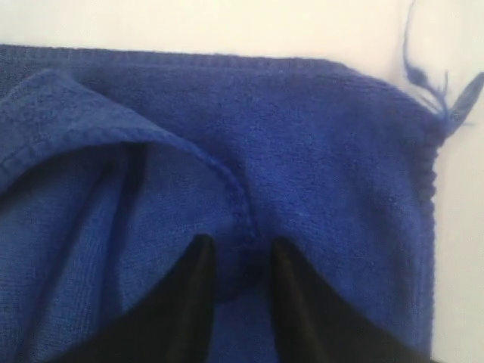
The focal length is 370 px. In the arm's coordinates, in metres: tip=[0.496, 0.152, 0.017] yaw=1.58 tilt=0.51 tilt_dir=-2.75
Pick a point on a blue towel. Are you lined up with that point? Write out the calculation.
Blue towel: at (134, 153)
Where the gripper would land: (239, 263)
Gap right in the image ≈ -0.038 m
Gap up in the image ≈ 0.036 m
Image right, in the arm's axes = (cos(yaw), sin(yaw)) = (cos(1.58), sin(1.58)) = (-0.009, 1.000)
Image up, in the arm's axes = (-sin(yaw), cos(yaw)) = (-1.000, -0.009)
Move = gap right × image right + gap up × image up = -0.038 × (-0.009, 1.000) + 0.036 × (-1.000, -0.009) = (-0.036, -0.038) m
Goal = tip + move = (0.496, 0.152) + (-0.036, -0.038) = (0.460, 0.114) m
Distance to move = √((-0.036)² + (-0.038)²) = 0.052 m
Lined up (within 0.02 m)? 0.052 ≥ 0.02, so no
